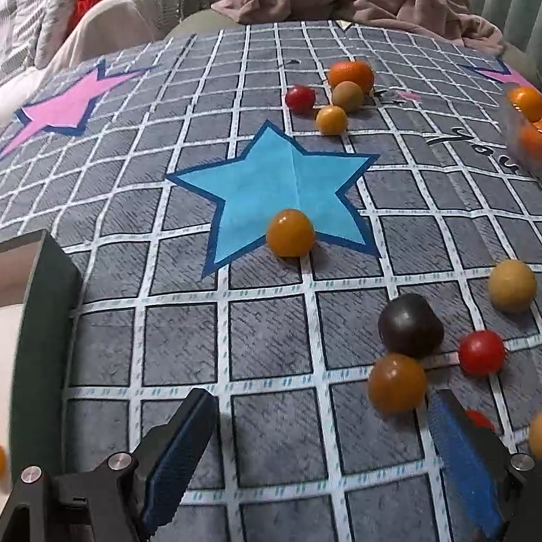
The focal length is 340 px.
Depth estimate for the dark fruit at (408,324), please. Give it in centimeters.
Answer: I'd say 12.7 cm.
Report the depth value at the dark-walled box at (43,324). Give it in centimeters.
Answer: Its depth is about 11.4 cm.
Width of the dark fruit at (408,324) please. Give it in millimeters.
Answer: Best guess: 23 mm.
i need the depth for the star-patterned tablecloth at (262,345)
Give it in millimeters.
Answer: The star-patterned tablecloth at (262,345) sits about 138 mm away.
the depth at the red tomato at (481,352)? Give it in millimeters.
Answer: I'd estimate 128 mm.
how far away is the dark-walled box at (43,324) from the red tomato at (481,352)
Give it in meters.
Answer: Estimated: 0.193 m.
